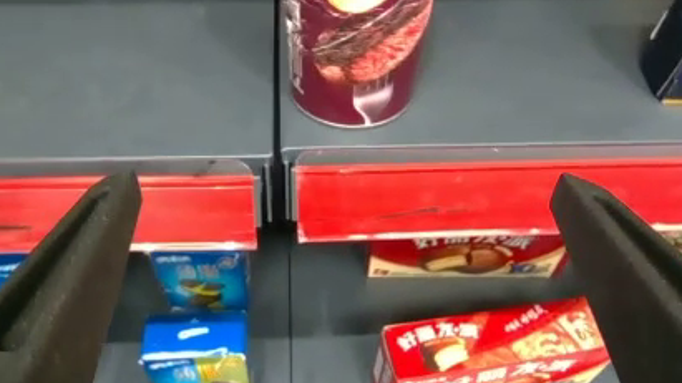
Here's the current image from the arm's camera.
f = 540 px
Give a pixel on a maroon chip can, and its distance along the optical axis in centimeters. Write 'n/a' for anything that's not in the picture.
(364,7), 23 cm

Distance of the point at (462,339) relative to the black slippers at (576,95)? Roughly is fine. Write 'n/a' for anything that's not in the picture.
n/a

